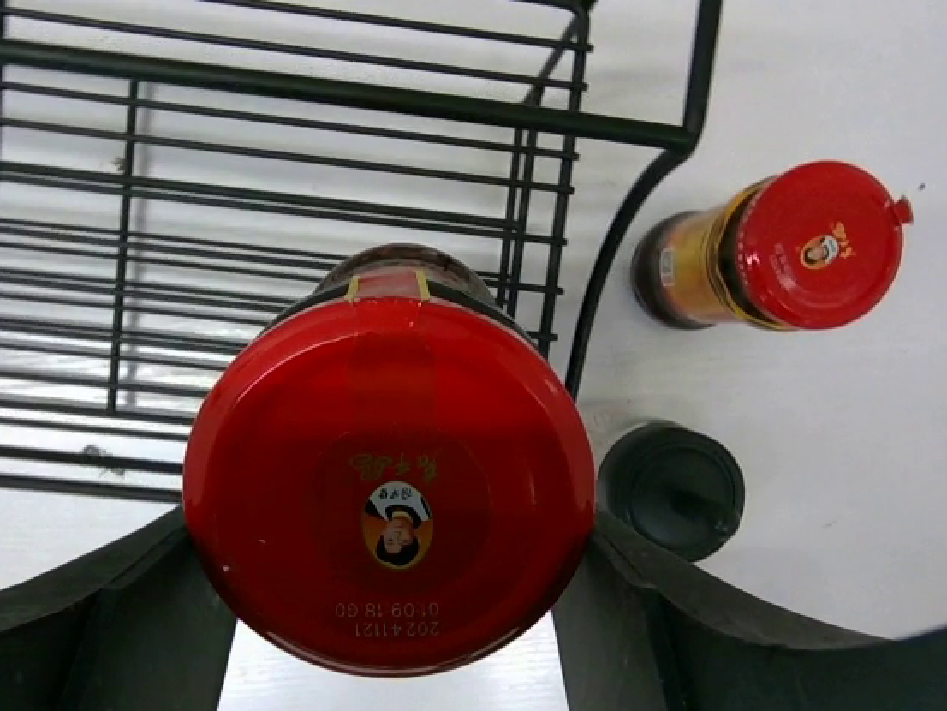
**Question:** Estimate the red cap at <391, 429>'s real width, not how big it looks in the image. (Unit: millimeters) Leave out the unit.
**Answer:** 65

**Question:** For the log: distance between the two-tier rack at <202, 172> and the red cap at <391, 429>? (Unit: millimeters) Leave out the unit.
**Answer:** 327

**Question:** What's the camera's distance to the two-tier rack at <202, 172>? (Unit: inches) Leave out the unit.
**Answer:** 14.8

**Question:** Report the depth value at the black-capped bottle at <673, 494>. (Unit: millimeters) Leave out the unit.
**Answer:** 297

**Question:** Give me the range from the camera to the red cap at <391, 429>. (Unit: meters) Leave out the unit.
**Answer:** 0.102

